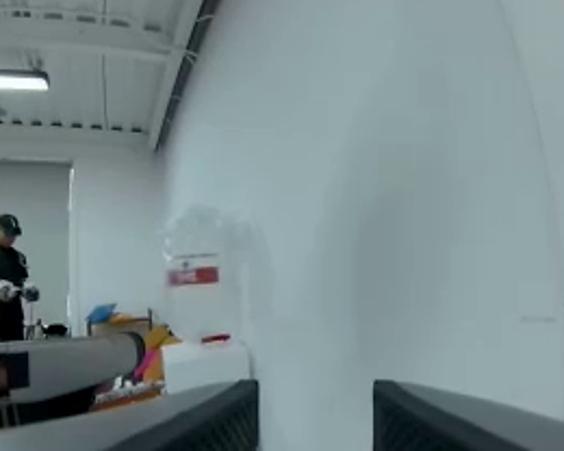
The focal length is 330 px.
Distance of the surface at x=454, y=315 relative to the surface at x=198, y=371? Report lengths in cm. Format: JSON Answer: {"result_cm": 91.2}
How far is the surface at x=63, y=66 from me, looking through this camera? Report lengths in cm. Format: JSON Answer: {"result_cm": 252.9}
Tell me by how much the surface at x=402, y=24 is farther from the camera than the surface at x=560, y=37. Report lengths in cm. Format: JSON Answer: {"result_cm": 23.6}
Depth to the surface at x=443, y=371, please. Report lengths in cm. Format: JSON Answer: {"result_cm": 42.3}
